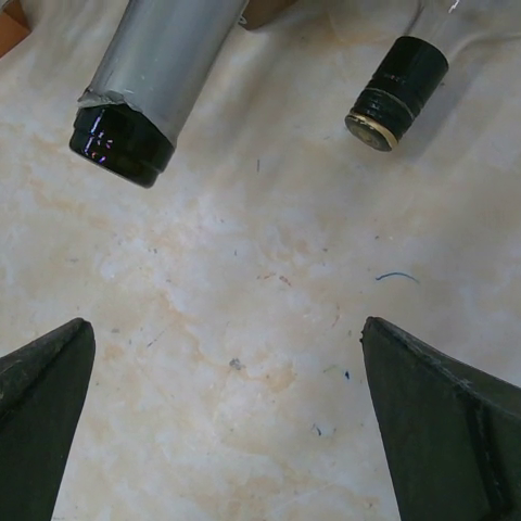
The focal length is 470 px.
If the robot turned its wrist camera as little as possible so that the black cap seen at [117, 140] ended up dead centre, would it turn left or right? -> left
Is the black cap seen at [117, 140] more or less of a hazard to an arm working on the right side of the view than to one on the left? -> less
